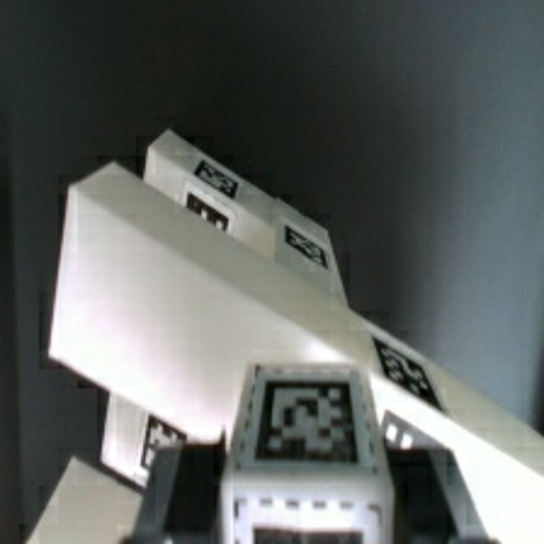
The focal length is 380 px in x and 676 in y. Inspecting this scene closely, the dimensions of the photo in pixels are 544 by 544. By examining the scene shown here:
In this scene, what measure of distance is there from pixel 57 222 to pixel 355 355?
17.3 centimetres

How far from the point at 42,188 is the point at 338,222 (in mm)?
159

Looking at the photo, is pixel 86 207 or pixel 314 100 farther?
pixel 314 100

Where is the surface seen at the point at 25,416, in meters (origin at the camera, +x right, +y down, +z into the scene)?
(-0.149, 0.050, 0.228)

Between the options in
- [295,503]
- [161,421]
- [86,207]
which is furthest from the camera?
[161,421]

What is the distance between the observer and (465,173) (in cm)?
20.4

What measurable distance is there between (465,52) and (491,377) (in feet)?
0.343

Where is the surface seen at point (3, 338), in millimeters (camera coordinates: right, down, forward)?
(-156, 23, 220)

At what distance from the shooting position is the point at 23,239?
0.211 metres

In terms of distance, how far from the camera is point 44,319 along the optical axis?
218 mm

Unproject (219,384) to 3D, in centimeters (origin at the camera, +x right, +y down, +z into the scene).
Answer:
(-1.7, 1.9, 11.3)

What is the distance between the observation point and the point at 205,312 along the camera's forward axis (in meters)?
0.109

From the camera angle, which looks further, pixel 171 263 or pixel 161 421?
pixel 161 421

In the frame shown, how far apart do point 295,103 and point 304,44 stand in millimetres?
17

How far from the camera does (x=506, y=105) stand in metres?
0.198

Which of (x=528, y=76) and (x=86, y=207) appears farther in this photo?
(x=528, y=76)

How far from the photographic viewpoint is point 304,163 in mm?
203

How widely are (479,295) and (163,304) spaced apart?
17.9 cm

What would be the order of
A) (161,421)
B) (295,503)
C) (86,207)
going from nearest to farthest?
(295,503)
(86,207)
(161,421)

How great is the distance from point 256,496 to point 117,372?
2.44 inches

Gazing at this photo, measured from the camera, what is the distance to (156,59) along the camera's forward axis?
19.5 centimetres

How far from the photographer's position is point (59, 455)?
23.2 centimetres

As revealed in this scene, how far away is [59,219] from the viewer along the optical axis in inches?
8.22
